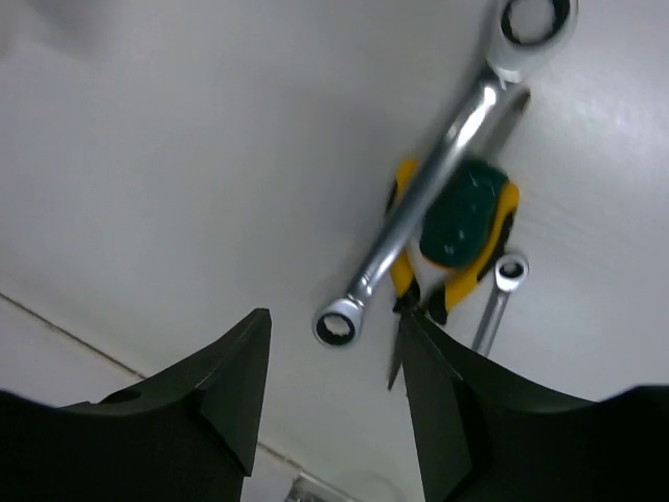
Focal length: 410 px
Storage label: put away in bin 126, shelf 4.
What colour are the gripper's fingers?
The gripper's fingers are black.
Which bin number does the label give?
The label gives bin 126.
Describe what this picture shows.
A gripper is held over a pale surface with a long silver wrench, a smaller wrench, and a tool with yellow and black handles beside a green object.
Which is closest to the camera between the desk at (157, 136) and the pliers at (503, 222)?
The pliers
